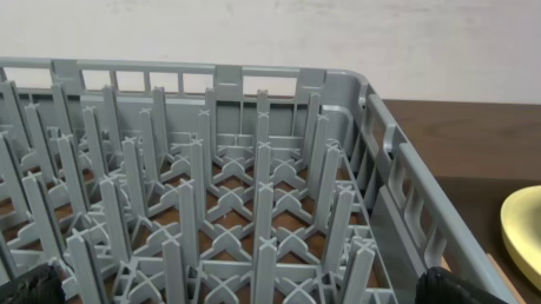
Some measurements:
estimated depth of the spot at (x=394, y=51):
58.7 cm.
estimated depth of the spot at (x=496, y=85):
62.7 cm.
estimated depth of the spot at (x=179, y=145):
43.1 cm.
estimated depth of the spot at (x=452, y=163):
47.2 cm.
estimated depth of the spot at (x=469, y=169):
46.5 cm.
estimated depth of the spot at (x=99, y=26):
54.5 cm.
